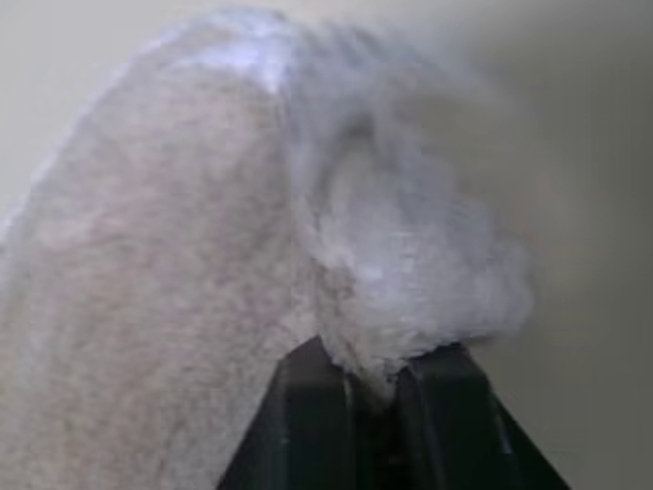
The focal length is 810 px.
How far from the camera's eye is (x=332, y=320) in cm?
8.3

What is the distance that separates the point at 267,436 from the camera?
7.0cm

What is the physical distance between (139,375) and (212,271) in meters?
0.019

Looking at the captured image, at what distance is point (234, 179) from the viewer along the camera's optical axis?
0.385 feet

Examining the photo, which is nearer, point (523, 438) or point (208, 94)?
point (523, 438)

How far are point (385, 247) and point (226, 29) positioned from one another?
5.9 cm

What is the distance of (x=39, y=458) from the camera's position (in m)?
0.125

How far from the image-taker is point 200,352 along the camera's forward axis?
0.371 feet

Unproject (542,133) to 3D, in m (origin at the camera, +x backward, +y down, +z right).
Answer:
(-0.099, -0.013, 0.026)

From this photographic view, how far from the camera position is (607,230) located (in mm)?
91

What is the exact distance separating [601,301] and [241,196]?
53 mm

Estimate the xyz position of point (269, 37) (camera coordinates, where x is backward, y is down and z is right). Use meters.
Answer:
(-0.123, -0.031, -0.009)

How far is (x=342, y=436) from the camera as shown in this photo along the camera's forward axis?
0.069 m

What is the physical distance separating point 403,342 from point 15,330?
0.081 m

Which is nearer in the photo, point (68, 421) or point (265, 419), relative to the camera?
point (265, 419)

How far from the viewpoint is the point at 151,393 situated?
116mm

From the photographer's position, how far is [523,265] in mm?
89

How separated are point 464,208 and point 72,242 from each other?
0.220 ft

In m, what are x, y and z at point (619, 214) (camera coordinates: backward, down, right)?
(-0.092, -0.003, 0.033)

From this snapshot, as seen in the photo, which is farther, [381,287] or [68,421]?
[68,421]
